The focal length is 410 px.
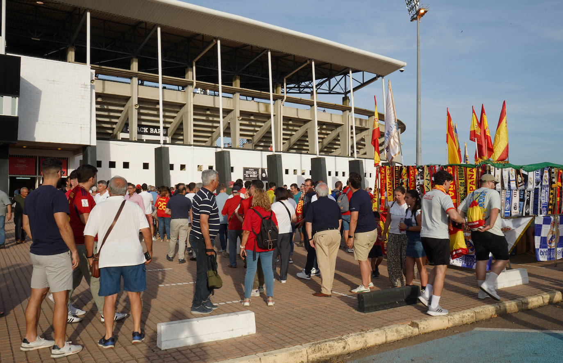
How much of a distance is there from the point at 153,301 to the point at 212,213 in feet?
7.01

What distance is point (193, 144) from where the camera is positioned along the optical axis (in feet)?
99.0

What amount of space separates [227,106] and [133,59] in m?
8.08

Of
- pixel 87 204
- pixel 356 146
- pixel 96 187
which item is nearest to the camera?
pixel 87 204

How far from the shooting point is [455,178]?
9828mm

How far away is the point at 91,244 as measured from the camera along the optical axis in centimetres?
479

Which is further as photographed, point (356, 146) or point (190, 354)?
point (356, 146)

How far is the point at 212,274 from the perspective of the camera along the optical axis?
569cm

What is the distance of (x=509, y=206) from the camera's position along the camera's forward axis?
976cm

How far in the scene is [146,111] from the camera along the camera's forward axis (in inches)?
1264

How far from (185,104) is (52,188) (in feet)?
94.5

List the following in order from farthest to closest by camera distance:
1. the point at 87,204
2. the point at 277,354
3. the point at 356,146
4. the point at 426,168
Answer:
the point at 356,146 > the point at 426,168 > the point at 87,204 > the point at 277,354

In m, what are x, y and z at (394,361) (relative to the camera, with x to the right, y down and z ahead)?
(1.25, 2.00, 4.50)

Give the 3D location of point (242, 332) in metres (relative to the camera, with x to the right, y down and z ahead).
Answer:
(-0.49, 1.88, 5.08)

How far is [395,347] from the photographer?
501 centimetres

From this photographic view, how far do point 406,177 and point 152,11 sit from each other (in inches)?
913

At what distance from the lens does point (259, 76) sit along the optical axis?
1646 inches

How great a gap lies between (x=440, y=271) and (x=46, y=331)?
551 cm

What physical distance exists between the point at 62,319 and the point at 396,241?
5.56 m

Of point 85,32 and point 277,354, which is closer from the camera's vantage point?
point 277,354

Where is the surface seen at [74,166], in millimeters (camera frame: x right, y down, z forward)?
(-12709, -907, 25047)

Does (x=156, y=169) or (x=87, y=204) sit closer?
(x=87, y=204)

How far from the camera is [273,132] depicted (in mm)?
31984
